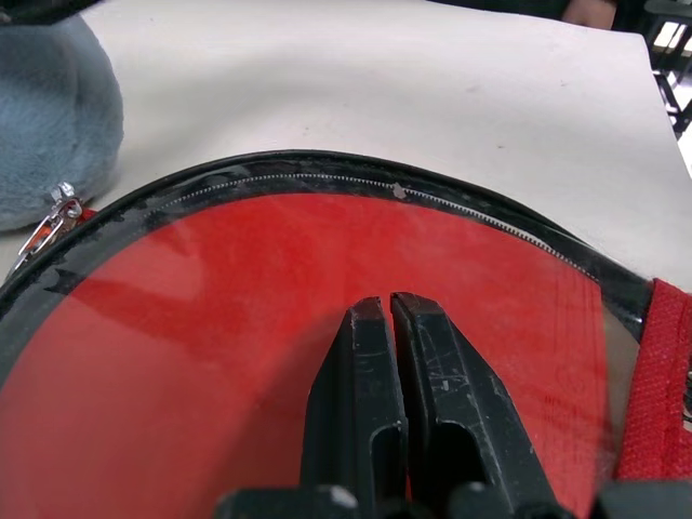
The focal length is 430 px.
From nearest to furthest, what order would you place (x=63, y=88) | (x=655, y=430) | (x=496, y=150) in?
(x=655, y=430) → (x=63, y=88) → (x=496, y=150)

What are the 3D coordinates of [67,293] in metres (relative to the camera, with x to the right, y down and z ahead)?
(-0.078, 0.009, 0.118)

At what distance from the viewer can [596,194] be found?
18.1cm

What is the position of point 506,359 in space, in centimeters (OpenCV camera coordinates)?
(4.1, 2.5, 10.9)

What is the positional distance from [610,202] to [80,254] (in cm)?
19.7

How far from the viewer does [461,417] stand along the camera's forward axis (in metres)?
0.06

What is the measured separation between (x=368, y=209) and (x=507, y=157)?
92 mm

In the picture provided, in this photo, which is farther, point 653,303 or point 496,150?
point 496,150

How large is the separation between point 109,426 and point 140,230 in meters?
0.06

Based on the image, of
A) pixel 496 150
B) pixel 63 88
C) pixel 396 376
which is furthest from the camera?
pixel 496 150

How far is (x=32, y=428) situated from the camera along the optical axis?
0.10 m

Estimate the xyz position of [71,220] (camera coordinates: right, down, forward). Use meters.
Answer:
(-0.095, -0.015, 0.146)

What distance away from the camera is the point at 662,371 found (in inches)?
4.13

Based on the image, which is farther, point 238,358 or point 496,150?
point 496,150

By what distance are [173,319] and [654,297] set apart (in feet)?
0.44

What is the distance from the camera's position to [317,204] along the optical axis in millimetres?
147

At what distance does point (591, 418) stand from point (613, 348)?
0.02 meters

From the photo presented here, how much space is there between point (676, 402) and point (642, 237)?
0.09 metres

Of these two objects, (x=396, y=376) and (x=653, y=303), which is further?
(x=653, y=303)

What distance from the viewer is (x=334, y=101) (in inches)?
9.30

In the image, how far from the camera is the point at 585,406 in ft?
0.34

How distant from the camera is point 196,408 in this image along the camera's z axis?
0.318 feet

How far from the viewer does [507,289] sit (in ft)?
0.41
